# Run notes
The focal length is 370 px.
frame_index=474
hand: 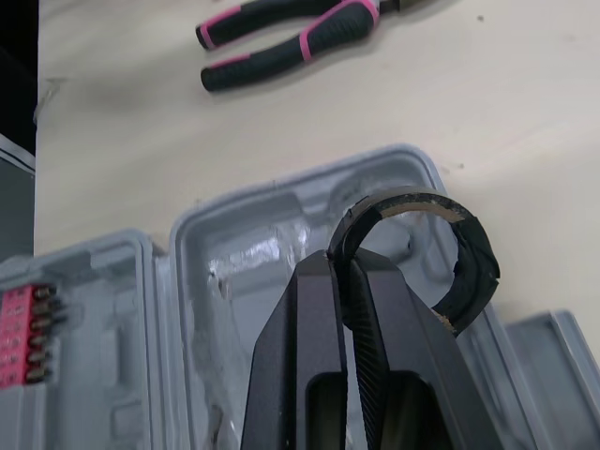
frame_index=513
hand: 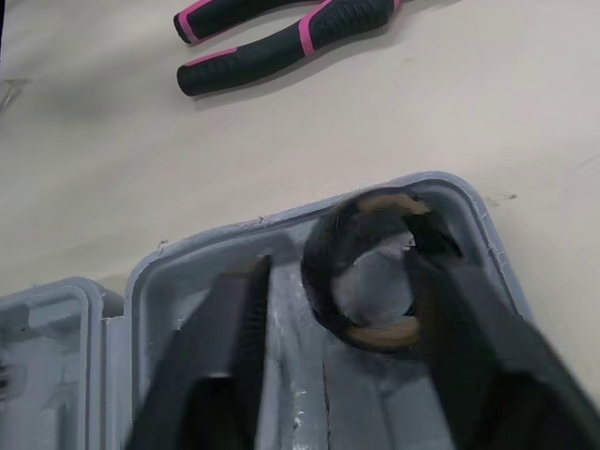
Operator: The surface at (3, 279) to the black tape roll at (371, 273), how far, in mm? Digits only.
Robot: 174
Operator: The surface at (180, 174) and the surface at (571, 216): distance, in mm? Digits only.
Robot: 157
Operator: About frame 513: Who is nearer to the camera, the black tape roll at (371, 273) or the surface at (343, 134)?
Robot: black tape roll at (371, 273)
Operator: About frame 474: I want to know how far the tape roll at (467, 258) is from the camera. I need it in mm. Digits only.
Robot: 96
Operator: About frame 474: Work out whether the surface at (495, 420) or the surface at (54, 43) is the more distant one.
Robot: surface at (54, 43)
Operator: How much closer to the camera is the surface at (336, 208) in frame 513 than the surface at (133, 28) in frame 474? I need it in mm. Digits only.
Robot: 167
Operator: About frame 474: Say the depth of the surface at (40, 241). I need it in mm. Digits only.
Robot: 212
